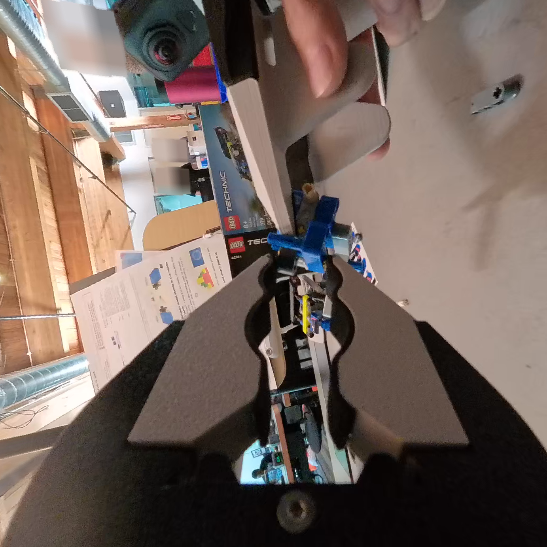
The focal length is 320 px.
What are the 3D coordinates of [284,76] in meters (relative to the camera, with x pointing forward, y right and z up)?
(0.140, 0.006, 0.083)

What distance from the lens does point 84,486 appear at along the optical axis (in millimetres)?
57

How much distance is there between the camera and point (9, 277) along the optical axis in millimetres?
4082

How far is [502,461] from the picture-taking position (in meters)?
0.06

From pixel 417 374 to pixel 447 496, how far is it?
0.03m

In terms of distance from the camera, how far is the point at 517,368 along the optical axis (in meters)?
0.15

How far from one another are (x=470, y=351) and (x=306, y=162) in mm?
154

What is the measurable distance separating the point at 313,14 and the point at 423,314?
20.0 cm

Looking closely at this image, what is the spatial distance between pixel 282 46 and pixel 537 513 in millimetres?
172

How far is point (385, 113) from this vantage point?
164 millimetres

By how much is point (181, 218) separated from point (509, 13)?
522 mm

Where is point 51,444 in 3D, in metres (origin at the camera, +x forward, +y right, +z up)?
(0.860, -0.573, -0.450)

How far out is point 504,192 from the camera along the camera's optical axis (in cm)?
15.1

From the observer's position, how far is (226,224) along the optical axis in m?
0.44

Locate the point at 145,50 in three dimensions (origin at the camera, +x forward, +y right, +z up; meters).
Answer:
(0.208, -0.075, 0.133)

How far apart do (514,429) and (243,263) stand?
388 mm

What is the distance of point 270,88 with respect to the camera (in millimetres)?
139

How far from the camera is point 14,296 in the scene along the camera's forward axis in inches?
161.29
